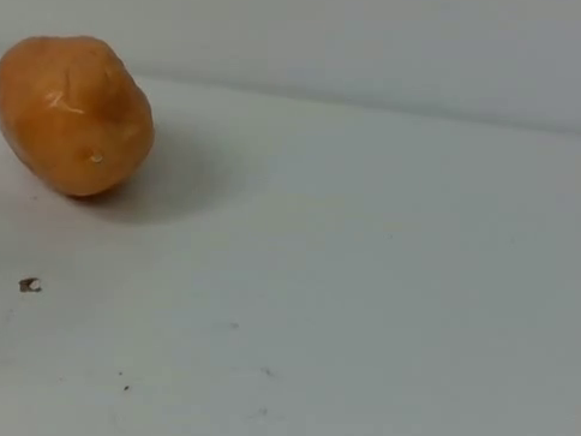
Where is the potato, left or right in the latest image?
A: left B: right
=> A
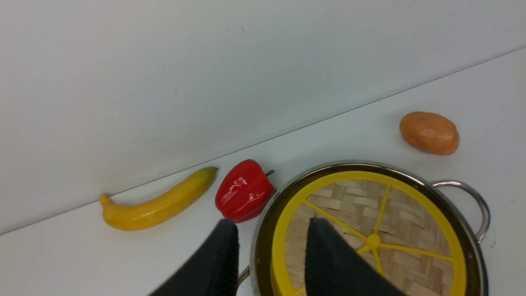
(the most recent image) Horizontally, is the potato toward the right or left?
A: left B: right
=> B
